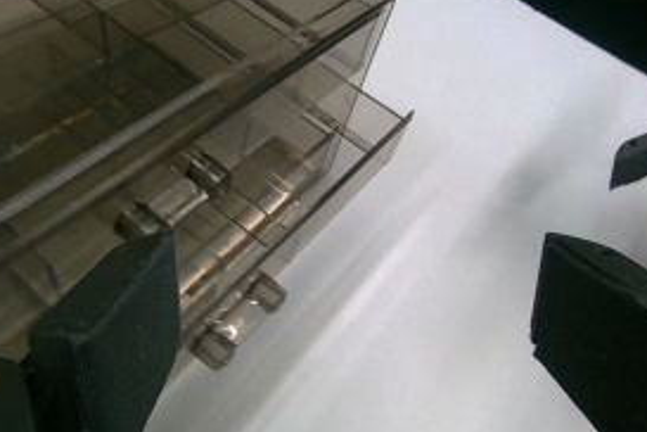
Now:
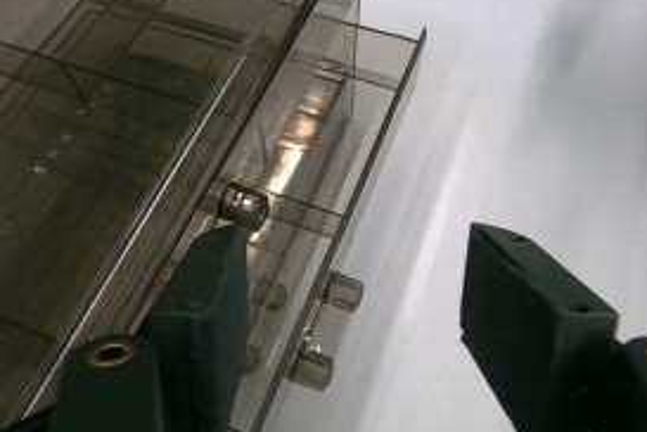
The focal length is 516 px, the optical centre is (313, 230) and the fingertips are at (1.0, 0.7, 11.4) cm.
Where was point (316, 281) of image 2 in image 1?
[244, 275]
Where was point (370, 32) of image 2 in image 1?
[368, 98]
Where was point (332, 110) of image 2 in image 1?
[311, 156]
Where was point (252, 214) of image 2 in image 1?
[215, 184]
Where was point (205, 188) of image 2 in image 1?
[175, 147]
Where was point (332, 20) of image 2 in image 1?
[337, 75]
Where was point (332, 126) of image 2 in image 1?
[305, 173]
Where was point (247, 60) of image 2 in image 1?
[238, 75]
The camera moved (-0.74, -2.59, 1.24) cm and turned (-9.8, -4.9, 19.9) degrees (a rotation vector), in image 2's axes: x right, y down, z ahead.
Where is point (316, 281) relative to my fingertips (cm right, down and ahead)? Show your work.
Same point in image 1: (244, 275)
Lens distortion: small
Corrected for the turn = (244, 275) rotated by (9.8, 4.9, -19.9) degrees = (292, 201)
Shift in y = 201 - 281 = -80 px
Pixels from centre = 201 - 230 = -29 px
Depth = (focal length · move down - pixels from centre · move ahead) / shift = (516 · (-2.59) - (-29) · 1.24) / (-80) = (-1336.44 - (-35.96)) / (-80) = -1300.48 / (-80) = 16.3 cm
Right of the camera = (x - centre x) · depth / focal length = (316 - 313) · 16.3 / 516 = 0.1 cm
Down from the camera = (y - centre y) · depth / focal length = (281 - 230) · 16.3 / 516 = 1.6 cm
From the fingertips = (right, down, depth) - fingertips = (0.1, 1.6, 16.3) - (1.0, 0.7, 11.4) = (-0.9, 0.9, 4.9) cm
Would closing now pinch that exact spot? no
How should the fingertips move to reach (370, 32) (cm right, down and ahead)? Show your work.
Same point in image 1: (368, 98)
Lens distortion: small
Corrected for the turn = (368, 98) rotated by (9.8, 4.9, -19.9) degrees = (349, -21)
Shift in y = -21 - 32 = -53 px
Pixels from centre = -21 - 230 = -251 px
Depth = (focal length · move down - pixels from centre · move ahead) / shift = (516 · (-2.59) - (-251) · 1.24) / (-53) = (-1336.44 - (-311.24)) / (-53) = -1025.2 / (-53) = 19.3 cm
Right of the camera = (x - centre x) · depth / focal length = (370 - 313) · 19.3 / 516 = 2.1 cm
Down from the camera = (y - centre y) · depth / focal length = (32 - 230) · 19.3 / 516 = -7.4 cm
From the fingertips = (right, down, depth) - fingertips = (2.1, -7.4, 19.3) - (1.0, 0.7, 11.4) = (1.1, -8.1, 7.9) cm
Would closing now pinch that exact spot? no
